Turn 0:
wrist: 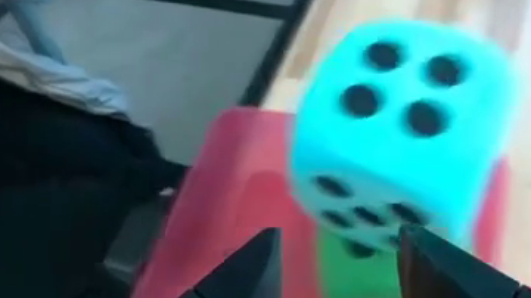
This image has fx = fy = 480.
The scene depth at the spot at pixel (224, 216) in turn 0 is 0.344 meters.
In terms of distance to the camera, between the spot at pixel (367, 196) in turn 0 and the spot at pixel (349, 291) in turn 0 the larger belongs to the spot at pixel (349, 291) in turn 0.
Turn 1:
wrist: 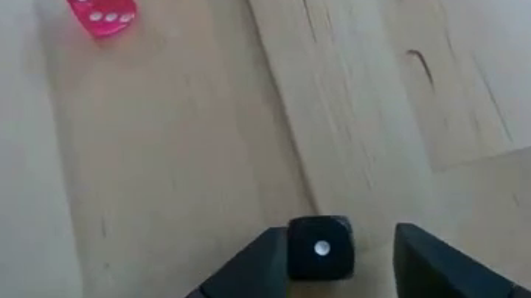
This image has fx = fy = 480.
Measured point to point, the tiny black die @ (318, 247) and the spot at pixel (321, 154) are 0.026 meters apart.
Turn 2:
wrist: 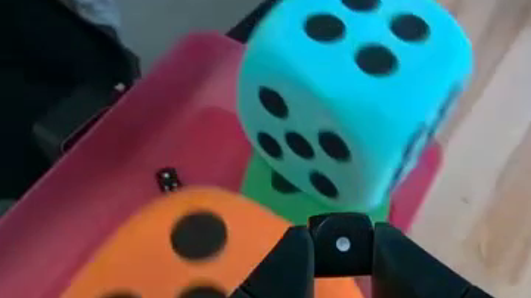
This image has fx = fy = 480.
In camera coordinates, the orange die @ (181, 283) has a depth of 0.137 meters.
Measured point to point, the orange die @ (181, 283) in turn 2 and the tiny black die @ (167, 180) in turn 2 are 0.198 meters apart.
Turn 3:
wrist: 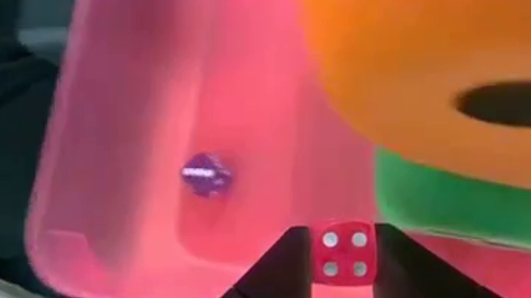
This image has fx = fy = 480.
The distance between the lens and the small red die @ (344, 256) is 0.096 meters.
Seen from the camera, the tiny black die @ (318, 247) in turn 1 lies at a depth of 0.102 meters.
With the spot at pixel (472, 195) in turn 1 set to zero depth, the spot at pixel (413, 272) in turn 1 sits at -0.028 meters.
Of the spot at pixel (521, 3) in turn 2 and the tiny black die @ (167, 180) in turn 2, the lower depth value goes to the tiny black die @ (167, 180) in turn 2.
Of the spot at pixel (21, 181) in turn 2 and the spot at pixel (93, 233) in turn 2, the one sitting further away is the spot at pixel (21, 181) in turn 2.
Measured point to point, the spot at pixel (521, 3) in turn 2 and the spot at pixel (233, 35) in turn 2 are 0.279 meters apart.
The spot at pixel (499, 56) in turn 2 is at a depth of 0.410 meters.
